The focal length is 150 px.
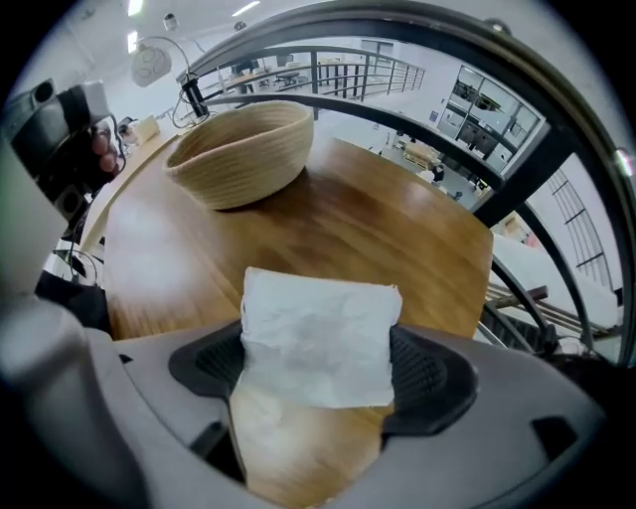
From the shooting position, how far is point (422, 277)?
0.520 feet

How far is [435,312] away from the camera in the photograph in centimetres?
14.0

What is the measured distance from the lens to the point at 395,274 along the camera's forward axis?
16.3cm

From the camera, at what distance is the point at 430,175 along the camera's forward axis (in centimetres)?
329.0

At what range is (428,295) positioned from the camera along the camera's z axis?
14.9 cm

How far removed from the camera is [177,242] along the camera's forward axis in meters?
0.20

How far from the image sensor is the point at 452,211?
205mm

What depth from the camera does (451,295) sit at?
146 millimetres

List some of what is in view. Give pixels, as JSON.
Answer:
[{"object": "folded white tissues", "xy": [320, 333]}]
